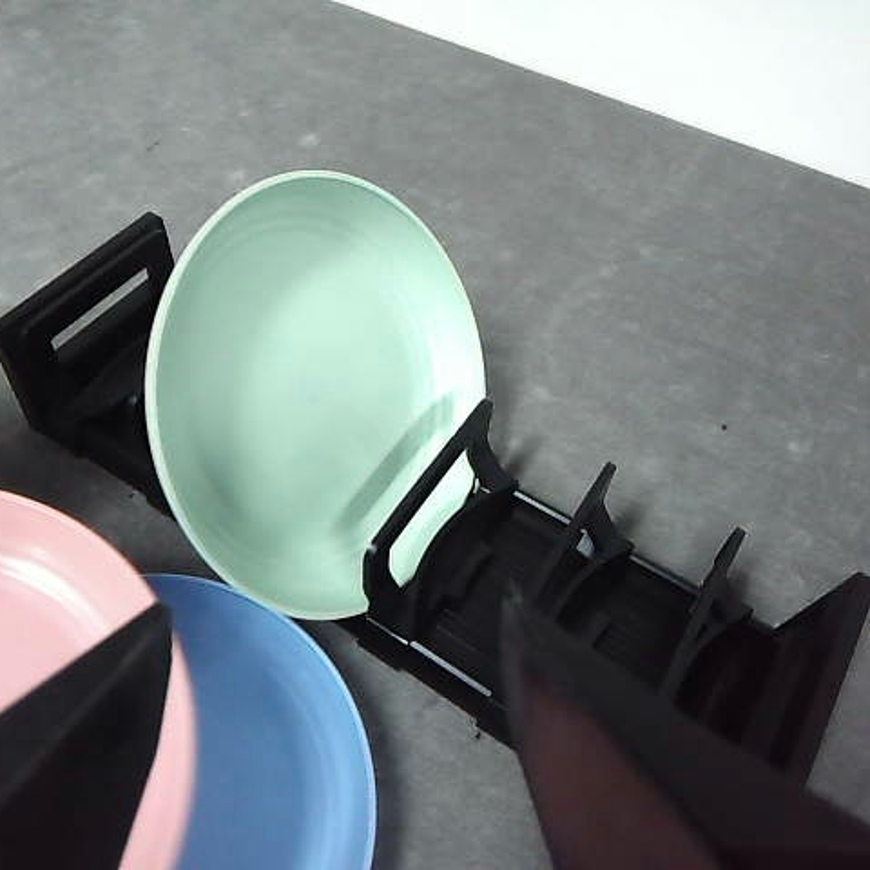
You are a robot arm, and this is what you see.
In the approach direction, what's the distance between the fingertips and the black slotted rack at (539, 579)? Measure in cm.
18.3 cm
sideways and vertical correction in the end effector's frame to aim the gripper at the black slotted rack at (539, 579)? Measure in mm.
right by 82 mm, then down by 103 mm
